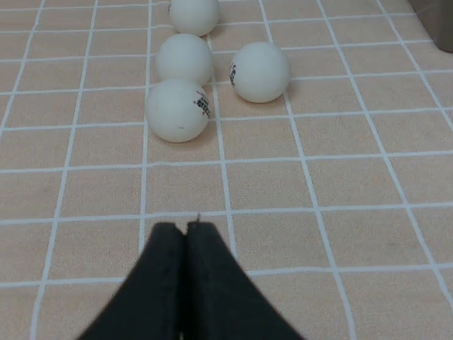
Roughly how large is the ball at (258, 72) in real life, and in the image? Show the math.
Real size ~ 3.9 cm
Edge pixels: (229, 72), (290, 72)
Size in pixels = 290 - 229 = 61 px
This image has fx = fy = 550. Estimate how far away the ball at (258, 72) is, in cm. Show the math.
Distance from the camera = focal length * real size / size in pixels = 550 * 3.9 / 61 = 35.2 cm
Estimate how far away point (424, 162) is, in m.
0.325
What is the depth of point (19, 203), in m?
0.315
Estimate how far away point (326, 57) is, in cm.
41.2
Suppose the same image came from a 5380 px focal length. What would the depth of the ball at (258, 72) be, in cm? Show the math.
Distance from the camera = focal length * real size / size in pixels = 5380 * 3.9 / 61 = 344.0 cm
